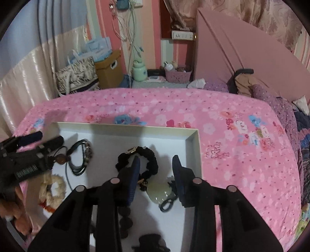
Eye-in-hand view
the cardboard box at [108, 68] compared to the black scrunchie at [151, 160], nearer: black scrunchie
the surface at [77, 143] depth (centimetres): 20.1
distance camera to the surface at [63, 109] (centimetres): 25.8
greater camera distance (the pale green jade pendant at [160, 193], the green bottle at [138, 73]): green bottle
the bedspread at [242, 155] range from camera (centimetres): 17.0
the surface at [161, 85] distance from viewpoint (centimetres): 80.8
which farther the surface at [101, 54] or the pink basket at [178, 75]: pink basket at [178, 75]
